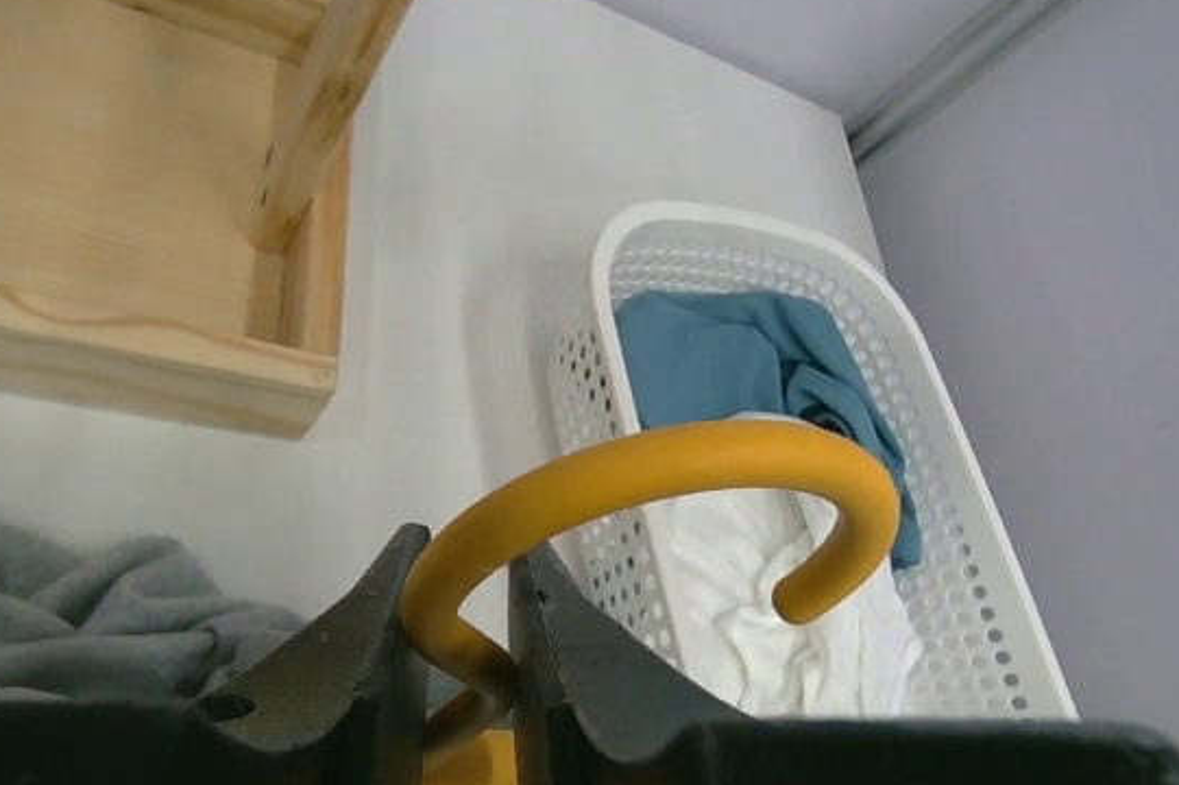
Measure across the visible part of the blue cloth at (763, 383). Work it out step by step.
Real size ≈ 18.4 cm
Opposite edges: (623, 305), (903, 461)
Size in pixels = √((903 − 623)² + (461 − 305)²) = 321 px
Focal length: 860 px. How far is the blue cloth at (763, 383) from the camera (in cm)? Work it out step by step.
Distance from the camera = focal length × real size ÷ size in pixels = 860 × 18.4 ÷ 321 = 49.3 cm
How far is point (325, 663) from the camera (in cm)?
8.7
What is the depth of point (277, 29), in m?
0.444
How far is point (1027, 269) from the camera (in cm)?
62.7
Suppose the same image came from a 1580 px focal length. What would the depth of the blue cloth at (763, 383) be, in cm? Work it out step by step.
Distance from the camera = focal length × real size ÷ size in pixels = 1580 × 18.4 ÷ 321 = 90.6 cm
